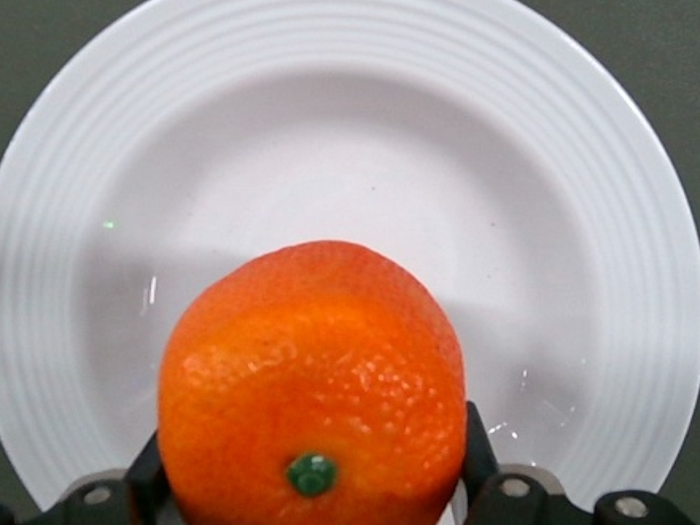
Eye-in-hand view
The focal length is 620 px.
Between pixel [425, 99] and the orange at pixel [312, 409], what's closest to the camera?
[A] the orange at pixel [312, 409]
[B] pixel [425, 99]
Answer: A
Taking pixel [409, 373] as the reference, how far behind it is the plate at pixel [328, 75] in depth?
[A] 6.6 cm
[B] 10.1 cm
Answer: A
Tell me which of pixel [468, 93] and pixel [121, 521] sits nearer to the lens.
[A] pixel [121, 521]
[B] pixel [468, 93]
Answer: A
Depth reading at pixel [509, 182]?
[A] 18.8 cm
[B] 4.8 cm
[C] 7.6 cm
[D] 11.9 cm
Answer: A
Give an estimate of the distance between the plate at pixel [328, 75] and the orange at pixel [312, 409].
[A] 5.1 cm
[B] 10.8 cm
Answer: B
what's the real distance pixel [121, 521] to pixel [419, 185]
[A] 2.3 cm
[B] 7.2 cm
[C] 4.0 cm
[D] 12.9 cm
Answer: D
How far does pixel [619, 73] lie from the point of view of this shot?
[A] 19.6 cm
[B] 90.7 cm
[C] 195.0 cm
[D] 42.2 cm
Answer: A
